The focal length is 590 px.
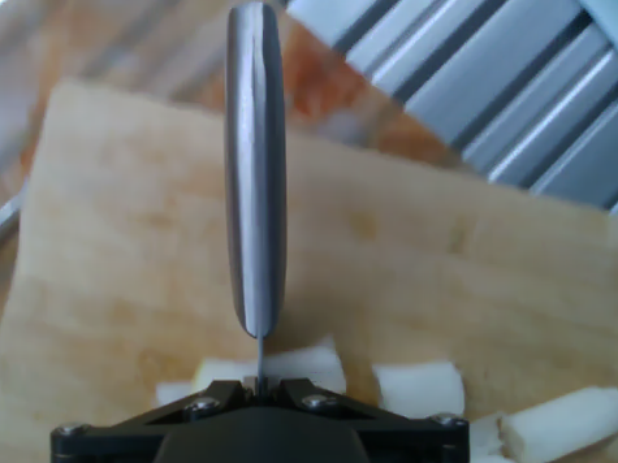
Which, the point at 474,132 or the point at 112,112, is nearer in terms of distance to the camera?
the point at 112,112

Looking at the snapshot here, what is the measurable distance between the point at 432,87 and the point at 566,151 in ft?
0.249

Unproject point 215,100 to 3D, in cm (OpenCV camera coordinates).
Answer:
(-4.4, -6.2, 27.5)

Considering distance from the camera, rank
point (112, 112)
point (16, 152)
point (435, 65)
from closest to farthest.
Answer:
point (112, 112) < point (16, 152) < point (435, 65)

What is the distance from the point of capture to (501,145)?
1.001ft

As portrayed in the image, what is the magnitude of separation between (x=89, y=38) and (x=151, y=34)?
33mm

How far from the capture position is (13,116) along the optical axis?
28.1 centimetres

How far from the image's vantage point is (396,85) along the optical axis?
0.985 ft

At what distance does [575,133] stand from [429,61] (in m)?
0.083

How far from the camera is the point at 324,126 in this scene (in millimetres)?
282

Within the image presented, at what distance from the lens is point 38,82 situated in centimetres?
28.3

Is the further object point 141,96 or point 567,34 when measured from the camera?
point 567,34

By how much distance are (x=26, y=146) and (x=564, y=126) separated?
0.888 ft

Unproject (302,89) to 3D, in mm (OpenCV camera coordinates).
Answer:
(-3, -69, 283)

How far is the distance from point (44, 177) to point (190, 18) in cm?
10.8

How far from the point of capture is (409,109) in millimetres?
300

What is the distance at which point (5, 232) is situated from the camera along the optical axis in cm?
27.8

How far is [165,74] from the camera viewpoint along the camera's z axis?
0.894 feet

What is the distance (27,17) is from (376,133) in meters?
0.181

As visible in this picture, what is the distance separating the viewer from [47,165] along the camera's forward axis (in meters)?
0.255

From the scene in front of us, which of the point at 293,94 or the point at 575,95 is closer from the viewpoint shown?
the point at 293,94

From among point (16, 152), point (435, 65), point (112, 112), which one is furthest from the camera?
point (435, 65)

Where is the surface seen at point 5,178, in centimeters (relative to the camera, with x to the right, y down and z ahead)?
(-14.9, -2.6, 28.0)
